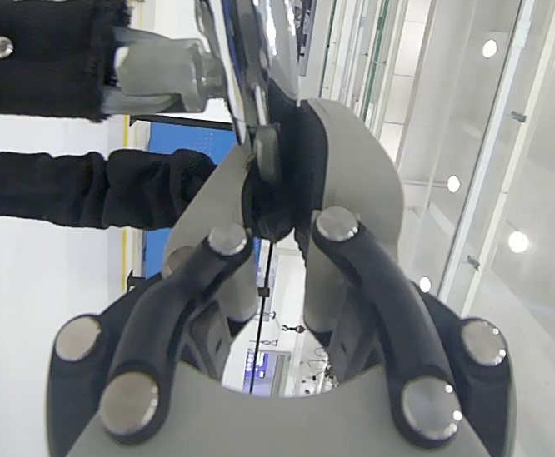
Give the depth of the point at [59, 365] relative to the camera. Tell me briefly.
About 0.07 meters from the camera.
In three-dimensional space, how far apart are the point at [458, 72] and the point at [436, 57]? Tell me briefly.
Looks like 0.31 meters.
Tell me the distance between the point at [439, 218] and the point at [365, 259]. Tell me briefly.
My estimate is 5.20 meters.
